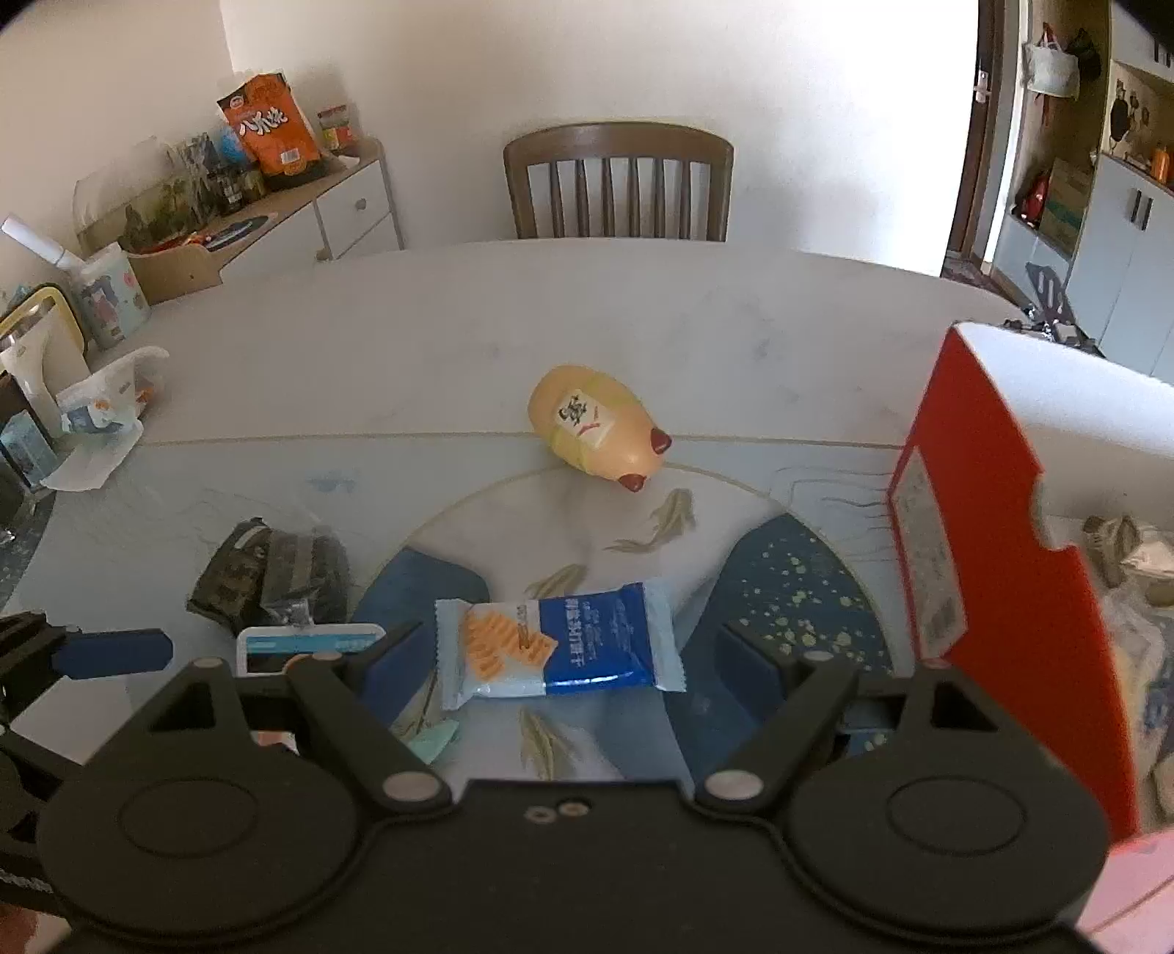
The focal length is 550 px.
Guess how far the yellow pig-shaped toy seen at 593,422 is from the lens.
25.2 centimeters.
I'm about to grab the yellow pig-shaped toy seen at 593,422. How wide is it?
4.6 centimeters.
